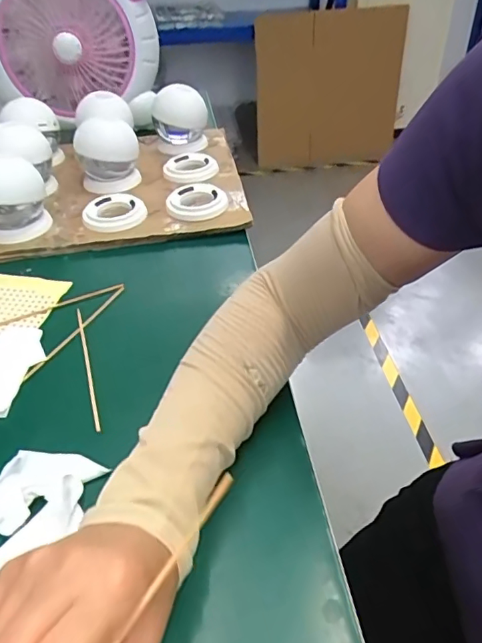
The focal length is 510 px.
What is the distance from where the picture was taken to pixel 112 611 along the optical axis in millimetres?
189

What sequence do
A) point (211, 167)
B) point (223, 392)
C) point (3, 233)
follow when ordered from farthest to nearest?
point (211, 167)
point (3, 233)
point (223, 392)

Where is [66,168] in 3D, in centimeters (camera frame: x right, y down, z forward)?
(-25.1, -22.0, 73.5)

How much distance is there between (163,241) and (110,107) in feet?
0.884

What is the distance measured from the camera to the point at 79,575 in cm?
19.6

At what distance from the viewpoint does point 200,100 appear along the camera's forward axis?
786 millimetres

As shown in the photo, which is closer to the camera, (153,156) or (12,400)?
(12,400)

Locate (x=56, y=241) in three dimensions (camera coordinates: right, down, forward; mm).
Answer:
(-207, -89, 574)

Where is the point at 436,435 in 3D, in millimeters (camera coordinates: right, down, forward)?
(586, 342, 1537)

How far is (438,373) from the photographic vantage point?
151.8 cm

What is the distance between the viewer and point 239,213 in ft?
1.915

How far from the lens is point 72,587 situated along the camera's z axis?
192mm

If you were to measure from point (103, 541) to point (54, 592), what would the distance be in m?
0.036

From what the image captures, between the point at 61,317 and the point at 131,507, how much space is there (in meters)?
0.266

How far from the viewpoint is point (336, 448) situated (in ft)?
4.798

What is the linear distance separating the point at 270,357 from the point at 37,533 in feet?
0.596

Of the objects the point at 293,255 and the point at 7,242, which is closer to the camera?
the point at 293,255

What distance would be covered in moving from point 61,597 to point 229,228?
1.473 ft

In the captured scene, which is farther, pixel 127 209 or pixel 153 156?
pixel 153 156

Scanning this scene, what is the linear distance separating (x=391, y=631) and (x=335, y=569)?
0.208 m

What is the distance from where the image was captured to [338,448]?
4.801 ft

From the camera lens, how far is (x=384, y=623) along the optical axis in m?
0.452

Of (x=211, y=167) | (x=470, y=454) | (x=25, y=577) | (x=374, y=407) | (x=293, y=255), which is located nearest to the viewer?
(x=25, y=577)
